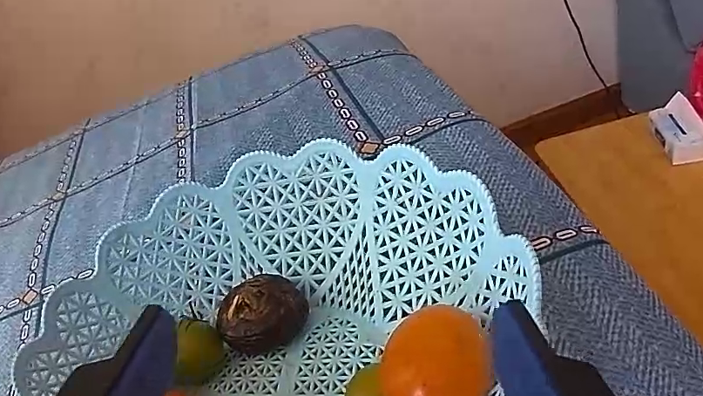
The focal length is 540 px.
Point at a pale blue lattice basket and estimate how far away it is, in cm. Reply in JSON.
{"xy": [384, 238], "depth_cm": 24.2}
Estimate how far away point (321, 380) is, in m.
0.214
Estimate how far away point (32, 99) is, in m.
1.114
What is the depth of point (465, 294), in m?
0.198
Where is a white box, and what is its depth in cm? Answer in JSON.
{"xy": [679, 127], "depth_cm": 86.9}
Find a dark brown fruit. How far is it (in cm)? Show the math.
Location: (263, 312)
Endpoints: (230, 345), (292, 283)
Size in the image = √((292 - 230)² + (345 - 283)²) = 88 px
Physical size ≈ 3.9 cm
Distance from the camera = focal length × physical size / size in the image = 540 × 3.9 / 88 = 23.9 cm
